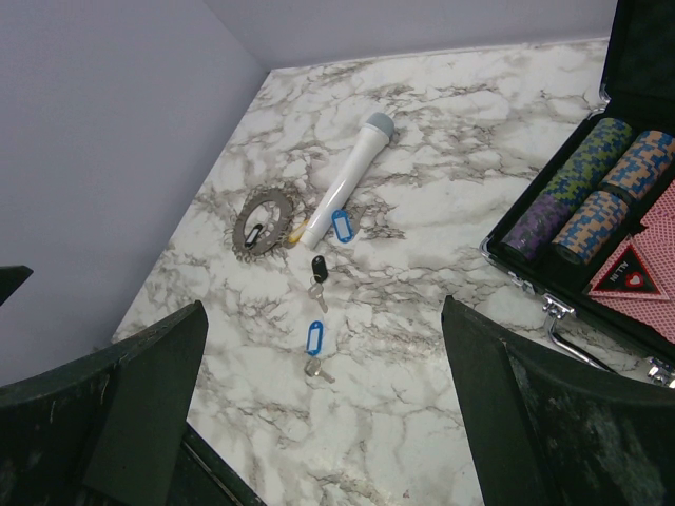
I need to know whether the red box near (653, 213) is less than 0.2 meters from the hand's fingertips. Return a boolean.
false
